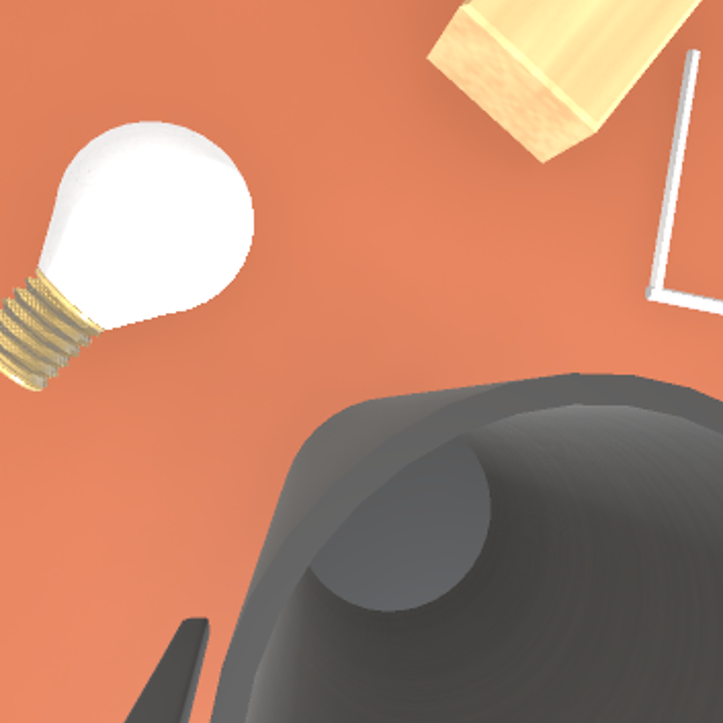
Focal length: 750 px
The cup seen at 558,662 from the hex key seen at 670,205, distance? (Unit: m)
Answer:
Around 0.107 metres.
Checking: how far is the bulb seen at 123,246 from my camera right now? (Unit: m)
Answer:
0.128 metres or so.
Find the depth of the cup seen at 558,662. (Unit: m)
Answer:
Somewhere near 0.130 metres.
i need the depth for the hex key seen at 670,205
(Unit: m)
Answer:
It's about 0.176 metres away.
